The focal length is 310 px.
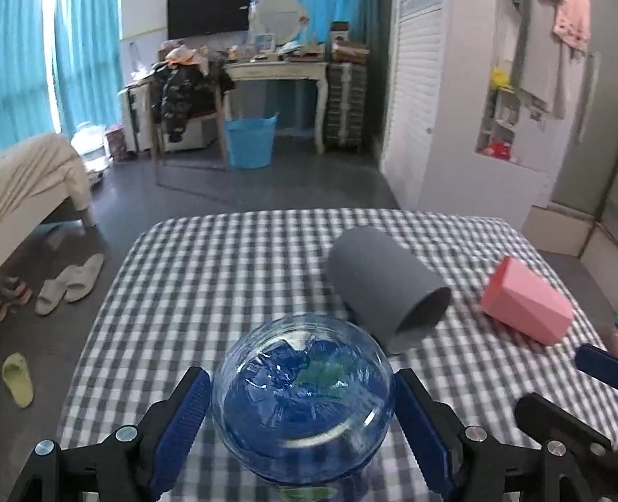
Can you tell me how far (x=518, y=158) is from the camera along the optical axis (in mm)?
1097

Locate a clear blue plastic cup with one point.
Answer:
(307, 400)

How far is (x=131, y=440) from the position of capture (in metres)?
0.060

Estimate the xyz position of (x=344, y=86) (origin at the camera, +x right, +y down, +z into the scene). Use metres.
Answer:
(0.259, -1.187, 1.970)

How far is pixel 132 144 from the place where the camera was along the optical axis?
7.371 feet

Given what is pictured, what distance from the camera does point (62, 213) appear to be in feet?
3.995

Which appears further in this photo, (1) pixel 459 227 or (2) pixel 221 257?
(1) pixel 459 227

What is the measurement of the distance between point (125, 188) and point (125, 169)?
0.447 metres

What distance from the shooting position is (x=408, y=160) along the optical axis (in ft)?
4.622

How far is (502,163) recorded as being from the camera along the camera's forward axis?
109.0 cm

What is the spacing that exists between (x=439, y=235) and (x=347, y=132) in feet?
6.566

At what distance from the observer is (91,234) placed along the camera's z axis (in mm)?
1330

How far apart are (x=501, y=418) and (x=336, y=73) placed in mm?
2242

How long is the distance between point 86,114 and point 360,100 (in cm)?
279.2

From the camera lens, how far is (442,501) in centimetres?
13.6

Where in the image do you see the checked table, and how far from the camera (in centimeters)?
(222, 271), 31.7 centimeters

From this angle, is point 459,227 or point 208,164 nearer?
point 459,227

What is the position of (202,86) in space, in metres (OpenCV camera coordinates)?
(-0.568, -0.932, 1.455)

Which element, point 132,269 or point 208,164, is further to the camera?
point 208,164
